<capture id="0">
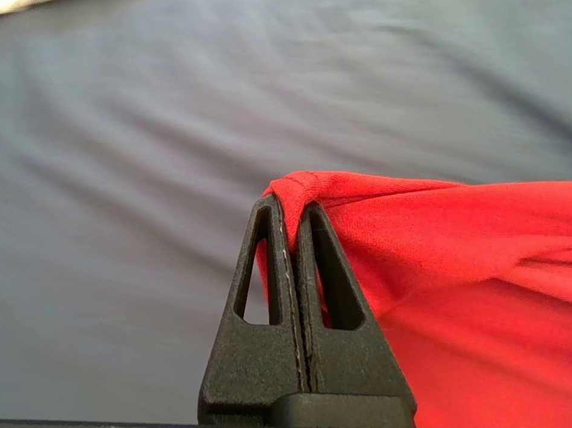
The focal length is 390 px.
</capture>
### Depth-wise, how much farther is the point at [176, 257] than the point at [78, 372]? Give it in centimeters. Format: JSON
{"answer_cm": 4.8}

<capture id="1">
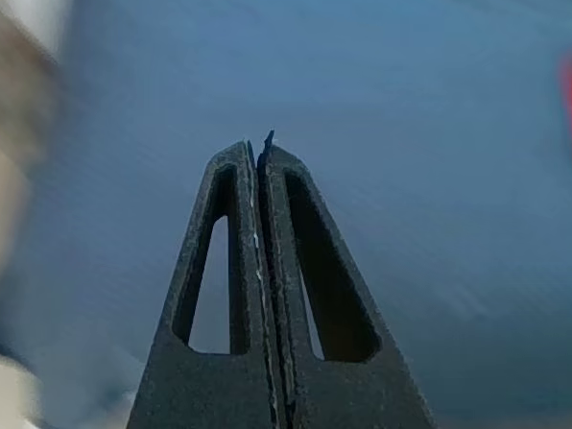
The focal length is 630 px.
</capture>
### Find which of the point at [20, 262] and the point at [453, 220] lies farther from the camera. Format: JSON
{"answer": "point at [453, 220]"}

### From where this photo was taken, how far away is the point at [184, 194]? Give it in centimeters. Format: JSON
{"answer_cm": 43.9}

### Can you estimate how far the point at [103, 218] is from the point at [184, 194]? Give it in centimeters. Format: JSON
{"answer_cm": 6.0}

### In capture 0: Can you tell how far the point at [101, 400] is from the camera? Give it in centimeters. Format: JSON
{"answer_cm": 20.8}

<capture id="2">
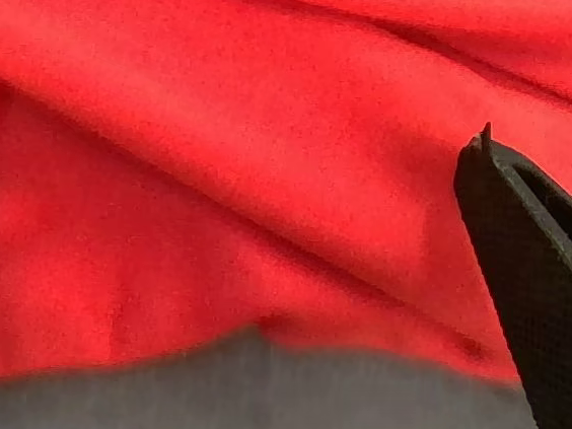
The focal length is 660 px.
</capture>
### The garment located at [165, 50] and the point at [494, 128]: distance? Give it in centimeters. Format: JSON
{"answer_cm": 7.2}

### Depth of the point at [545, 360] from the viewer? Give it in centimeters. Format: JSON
{"answer_cm": 10.6}

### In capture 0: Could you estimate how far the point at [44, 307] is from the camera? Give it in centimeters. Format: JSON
{"answer_cm": 23.7}

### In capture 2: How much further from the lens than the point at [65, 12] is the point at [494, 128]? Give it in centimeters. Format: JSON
{"answer_cm": 2.9}

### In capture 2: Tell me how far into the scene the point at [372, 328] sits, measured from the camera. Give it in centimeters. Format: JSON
{"answer_cm": 15.3}

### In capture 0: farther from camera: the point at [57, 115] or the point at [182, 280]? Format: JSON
{"answer": "point at [57, 115]"}

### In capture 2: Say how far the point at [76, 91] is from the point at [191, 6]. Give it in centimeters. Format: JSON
{"answer_cm": 3.1}

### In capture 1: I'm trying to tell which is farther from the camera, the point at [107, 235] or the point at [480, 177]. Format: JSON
{"answer": "point at [480, 177]"}

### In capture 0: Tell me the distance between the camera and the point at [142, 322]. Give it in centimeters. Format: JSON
{"answer_cm": 23.6}

